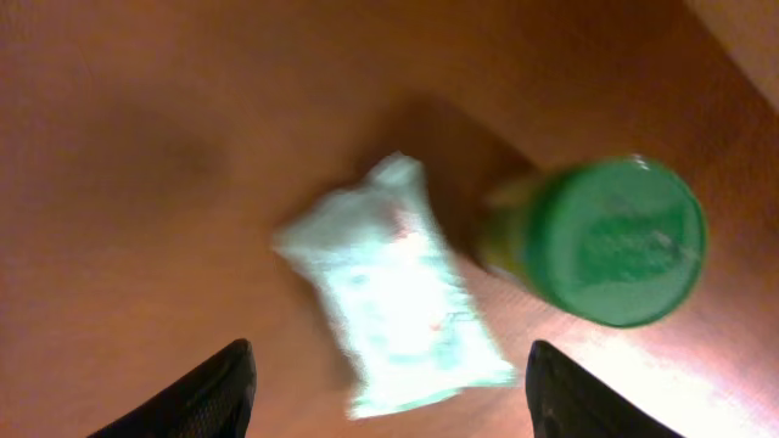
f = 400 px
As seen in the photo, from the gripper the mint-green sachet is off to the left.
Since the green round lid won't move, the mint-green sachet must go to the right in the image to meet it.
